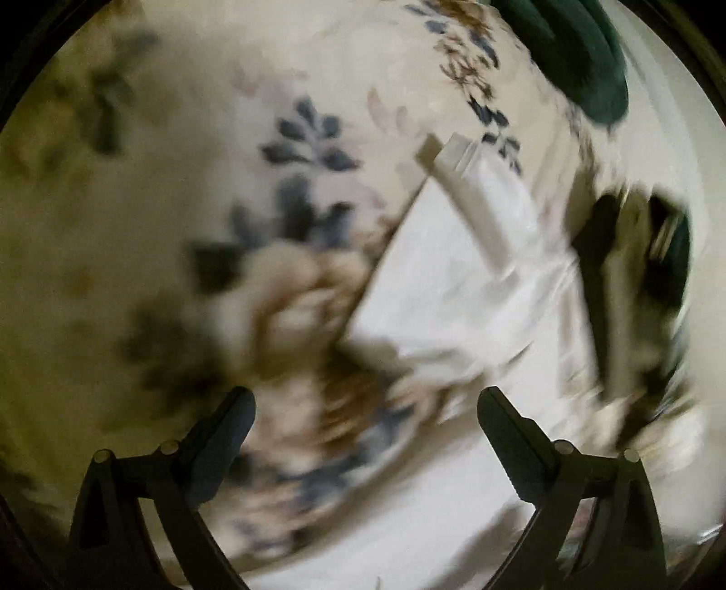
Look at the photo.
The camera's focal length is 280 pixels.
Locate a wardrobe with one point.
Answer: not in view
Can the camera see the blanket right now? True or false?
Answer: true
Depth of point column 301, row 72 from the viewer? Roughly is fine.
Answer: 10 centimetres
